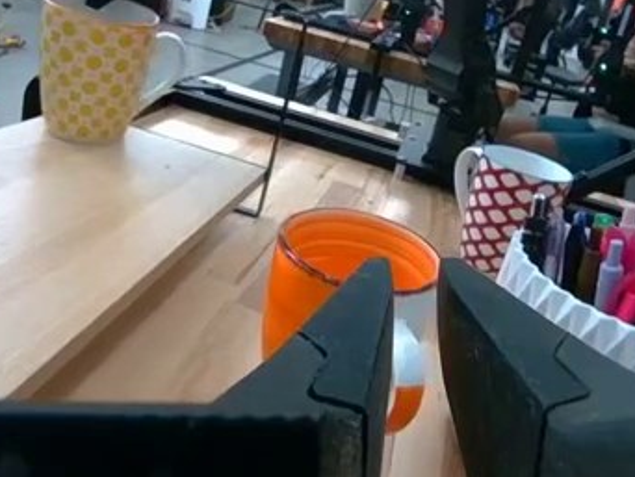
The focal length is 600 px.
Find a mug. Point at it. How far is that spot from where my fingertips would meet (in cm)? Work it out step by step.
Where the fingertips would meet: at (422, 287), depth ≈ 11.0 cm
Mug: at (95, 39), depth ≈ 44.6 cm
Ahead = object depth − fingertip depth = 44.6 − 11.0 = 33.6 cm
Right of the fingertips ≈ -21.2 cm
Down from the fingertips ≈ -12.5 cm
Distance = √(ahead² + right² + down²) = √(33.6² + (-21.2)² + (-12.5)²) = 41.6 cm
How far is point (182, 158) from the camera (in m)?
0.515
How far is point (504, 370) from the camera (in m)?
0.070
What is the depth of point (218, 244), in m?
0.488
